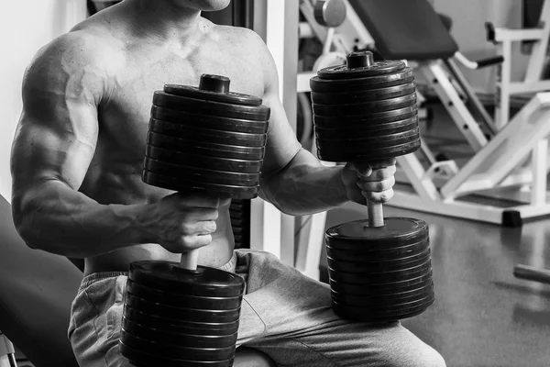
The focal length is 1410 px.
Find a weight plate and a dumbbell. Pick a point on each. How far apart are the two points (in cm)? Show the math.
Weight plate: at (205, 148), depth ≈ 265.9 cm
Dumbbell: at (210, 168), depth ≈ 266.0 cm
Difference across the image ≈ 3.9 cm
Depth difference = 266.0 − 265.9 = 0.1 cm
Distance = √(difference across the image² + depth difference²) = √(3.9² + 0.1²) = 3.9 cm
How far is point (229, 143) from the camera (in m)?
2.671
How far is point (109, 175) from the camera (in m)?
3.095
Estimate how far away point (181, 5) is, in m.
3.116
